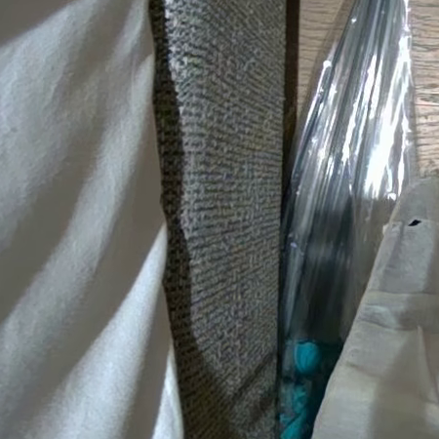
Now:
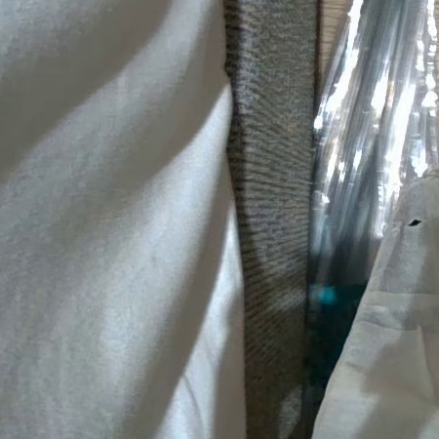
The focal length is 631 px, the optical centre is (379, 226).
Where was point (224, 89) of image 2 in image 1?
[158, 235]
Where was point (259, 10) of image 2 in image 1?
[203, 126]
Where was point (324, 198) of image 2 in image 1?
[298, 253]
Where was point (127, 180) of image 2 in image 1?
[27, 409]
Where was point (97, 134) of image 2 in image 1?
out of view
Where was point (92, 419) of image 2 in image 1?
out of view
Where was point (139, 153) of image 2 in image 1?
[40, 376]
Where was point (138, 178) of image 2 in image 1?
[41, 398]
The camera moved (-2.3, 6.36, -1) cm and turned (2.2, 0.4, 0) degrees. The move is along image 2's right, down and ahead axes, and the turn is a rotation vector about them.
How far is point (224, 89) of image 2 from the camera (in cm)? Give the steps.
In image 1: (158, 235)
Lens distortion: small
Corrected for the turn = (158, 235) rotated by (-2.2, -0.4, 0) degrees = (153, 259)
Shift in y = 259 - 89 = 170 px
Pixels from centre = 259 - 226 = 33 px
Depth = (focal length * move down - pixels from centre * move ahead) / shift = (631 * 6.36 - 33 * (-1)) / 170 = (4013.16 - (-33)) / 170 = 4046.16 / 170 = 23.8 cm
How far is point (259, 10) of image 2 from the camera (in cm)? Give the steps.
In image 1: (203, 126)
Lens distortion: small
Corrected for the turn = (203, 126) rotated by (-2.2, -0.4, 0) degrees = (199, 151)
Shift in y = 151 - 10 = 141 px
Pixels from centre = 151 - 226 = -75 px
Depth = (focal length * move down - pixels from centre * move ahead) / shift = (631 * 6.36 - (-75) * (-1)) / 141 = (4013.16 - 75) / 141 = 3938.16 / 141 = 27.9 cm
